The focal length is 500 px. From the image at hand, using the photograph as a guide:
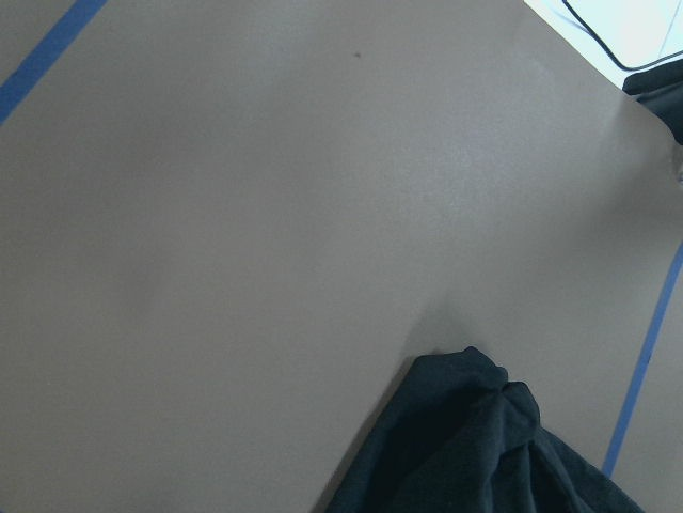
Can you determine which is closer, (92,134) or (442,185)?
(92,134)

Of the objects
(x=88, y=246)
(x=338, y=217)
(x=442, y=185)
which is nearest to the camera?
(x=88, y=246)

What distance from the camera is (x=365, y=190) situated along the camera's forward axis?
10.99 inches

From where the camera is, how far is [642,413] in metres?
0.339

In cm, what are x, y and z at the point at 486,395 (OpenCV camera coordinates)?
(7.7, 7.3, 26.5)

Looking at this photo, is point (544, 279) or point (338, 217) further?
point (544, 279)

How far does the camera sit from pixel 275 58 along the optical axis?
0.878 ft

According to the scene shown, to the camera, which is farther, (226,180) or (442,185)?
(442,185)

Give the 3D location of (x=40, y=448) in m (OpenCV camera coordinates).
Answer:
(-0.129, 0.080, 0.211)

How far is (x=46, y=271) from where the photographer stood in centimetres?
21.8

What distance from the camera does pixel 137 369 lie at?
0.228m

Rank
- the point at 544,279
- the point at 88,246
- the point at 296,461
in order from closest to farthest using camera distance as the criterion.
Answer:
1. the point at 88,246
2. the point at 296,461
3. the point at 544,279

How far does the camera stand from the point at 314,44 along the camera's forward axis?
277 mm

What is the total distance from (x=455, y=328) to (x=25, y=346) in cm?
21.6

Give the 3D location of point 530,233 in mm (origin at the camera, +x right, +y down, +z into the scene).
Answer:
(121, -17, 319)

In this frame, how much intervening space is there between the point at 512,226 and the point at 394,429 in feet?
0.481

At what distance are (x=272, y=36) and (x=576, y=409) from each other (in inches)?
11.46

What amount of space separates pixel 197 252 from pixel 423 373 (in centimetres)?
13.1

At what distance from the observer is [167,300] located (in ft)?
0.772

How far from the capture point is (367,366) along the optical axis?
0.879 feet

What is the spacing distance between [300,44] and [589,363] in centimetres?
26.8

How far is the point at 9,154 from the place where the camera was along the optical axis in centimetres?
21.7

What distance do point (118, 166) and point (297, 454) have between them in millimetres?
165
